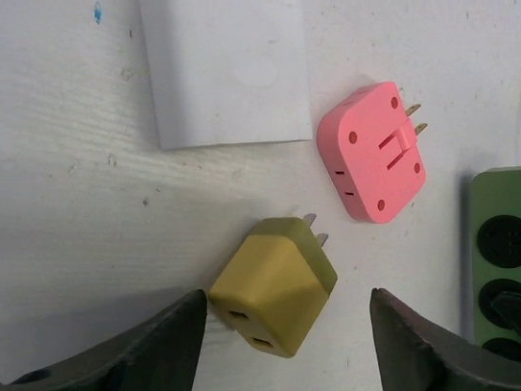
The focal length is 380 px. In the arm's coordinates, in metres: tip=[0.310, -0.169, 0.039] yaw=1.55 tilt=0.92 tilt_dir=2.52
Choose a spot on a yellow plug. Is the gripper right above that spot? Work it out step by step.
Yellow plug: pixel (271, 293)
Spot straight below the gripper: (288, 295)
Error right in the picture ~ -0.009 m
Error up in the picture ~ 0.002 m
Picture right, in the arm's axes = (cos(yaw), sin(yaw)) = (cos(1.55), sin(1.55)) = (0.021, 1.000)
Picture up, in the arm's axes = (-sin(yaw), cos(yaw)) = (-1.000, 0.021)
Move = error right * picture right + error up * picture up = -0.009 * (0.021, 1.000) + 0.002 * (-1.000, 0.021) = (-0.002, -0.009) m
Goal = tip + move = (0.310, -0.169) + (-0.002, -0.009) = (0.308, -0.178) m
Distance to move = sqrt((-0.002)**2 + (-0.009)**2) = 0.009 m
Lined up (within 0.02 m)? 0.009 < 0.02, so yes
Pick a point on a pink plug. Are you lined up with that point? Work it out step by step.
Pink plug: pixel (367, 136)
Spot straight below the gripper: (288, 295)
Error right in the picture ~ 0.056 m
Error up in the picture ~ 0.067 m
Picture right, in the arm's axes = (cos(yaw), sin(yaw)) = (cos(1.55), sin(1.55)) = (0.021, 1.000)
Picture up, in the arm's axes = (-sin(yaw), cos(yaw)) = (-1.000, 0.021)
Move = error right * picture right + error up * picture up = 0.056 * (0.021, 1.000) + 0.067 * (-1.000, 0.021) = (-0.066, 0.057) m
Goal = tip + move = (0.310, -0.169) + (-0.066, 0.057) = (0.244, -0.112) m
Distance to move = sqrt((-0.066)**2 + 0.057**2) = 0.087 m
Lined up (within 0.02 m)? 0.087 >= 0.02, so no
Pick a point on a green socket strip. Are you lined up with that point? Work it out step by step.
Green socket strip: pixel (509, 197)
Spot straight below the gripper: (288, 295)
Error right in the picture ~ 0.173 m
Error up in the picture ~ 0.038 m
Picture right, in the arm's axes = (cos(yaw), sin(yaw)) = (cos(1.55), sin(1.55)) = (0.021, 1.000)
Picture up, in the arm's axes = (-sin(yaw), cos(yaw)) = (-1.000, 0.021)
Move = error right * picture right + error up * picture up = 0.173 * (0.021, 1.000) + 0.038 * (-1.000, 0.021) = (-0.034, 0.174) m
Goal = tip + move = (0.310, -0.169) + (-0.034, 0.174) = (0.276, 0.005) m
Distance to move = sqrt((-0.034)**2 + 0.174**2) = 0.177 m
Lined up (within 0.02 m)? 0.177 >= 0.02, so no
